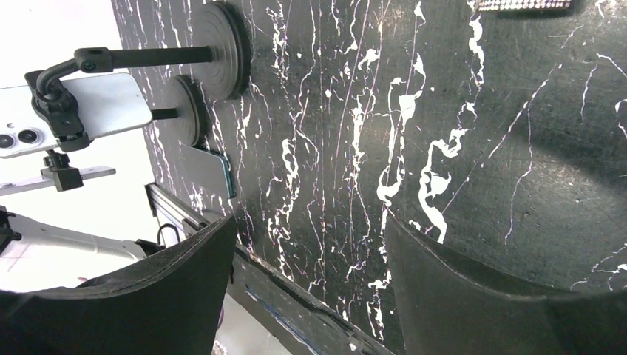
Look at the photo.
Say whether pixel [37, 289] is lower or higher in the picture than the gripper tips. lower
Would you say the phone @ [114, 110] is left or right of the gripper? left
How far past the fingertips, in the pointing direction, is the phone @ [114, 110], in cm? roughly 20.7 cm
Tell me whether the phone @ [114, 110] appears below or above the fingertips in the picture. above
